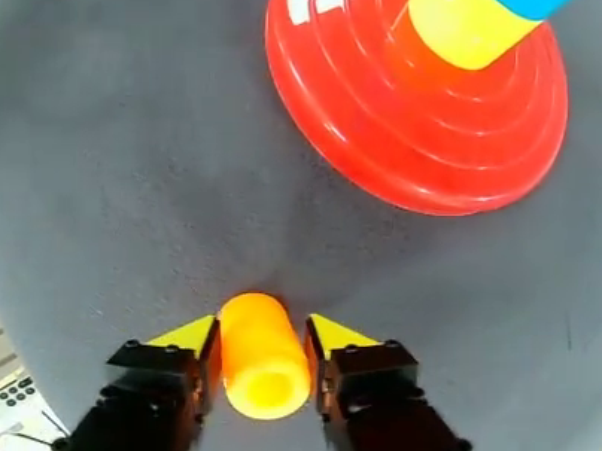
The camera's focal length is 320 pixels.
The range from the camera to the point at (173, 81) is 5.0 in.
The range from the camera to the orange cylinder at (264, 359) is 3.2 in.
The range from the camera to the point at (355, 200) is 5.3 in.
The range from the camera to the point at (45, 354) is 5.4 in.
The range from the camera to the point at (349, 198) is 5.3 in.
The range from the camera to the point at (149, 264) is 5.3 in.
